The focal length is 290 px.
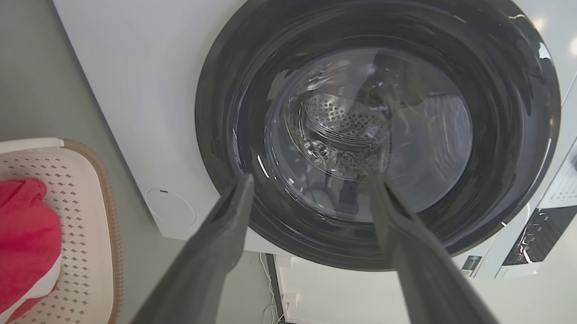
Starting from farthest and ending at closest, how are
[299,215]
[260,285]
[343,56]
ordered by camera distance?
[260,285]
[299,215]
[343,56]

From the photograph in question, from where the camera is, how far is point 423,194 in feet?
1.476

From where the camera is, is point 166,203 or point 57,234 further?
point 166,203

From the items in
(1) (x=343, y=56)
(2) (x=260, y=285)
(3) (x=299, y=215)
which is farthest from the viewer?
(2) (x=260, y=285)

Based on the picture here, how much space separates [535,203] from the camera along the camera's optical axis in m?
0.430

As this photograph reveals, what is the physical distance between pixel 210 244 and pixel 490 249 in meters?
0.610

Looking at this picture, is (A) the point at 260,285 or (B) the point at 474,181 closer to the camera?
(B) the point at 474,181

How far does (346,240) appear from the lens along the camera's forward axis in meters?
0.507

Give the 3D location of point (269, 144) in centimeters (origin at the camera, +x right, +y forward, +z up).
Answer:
(-3.1, 45.3, 2.8)

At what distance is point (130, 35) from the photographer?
396mm

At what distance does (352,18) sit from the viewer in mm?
296

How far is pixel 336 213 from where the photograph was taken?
51.1cm

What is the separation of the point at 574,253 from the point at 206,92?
79.1 centimetres

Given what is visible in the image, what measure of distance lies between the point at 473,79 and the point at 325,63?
180mm

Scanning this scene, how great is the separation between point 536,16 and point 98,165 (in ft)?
1.729

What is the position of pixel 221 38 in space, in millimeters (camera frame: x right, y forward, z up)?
(-80, 336, 148)

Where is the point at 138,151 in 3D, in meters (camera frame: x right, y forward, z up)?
(-0.275, 0.541, 0.020)

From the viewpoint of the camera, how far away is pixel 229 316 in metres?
1.128

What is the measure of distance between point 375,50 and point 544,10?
0.181m

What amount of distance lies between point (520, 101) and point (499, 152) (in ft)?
0.250

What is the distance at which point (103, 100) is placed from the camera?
48.4 centimetres

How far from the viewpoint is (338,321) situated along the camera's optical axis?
5.790 feet
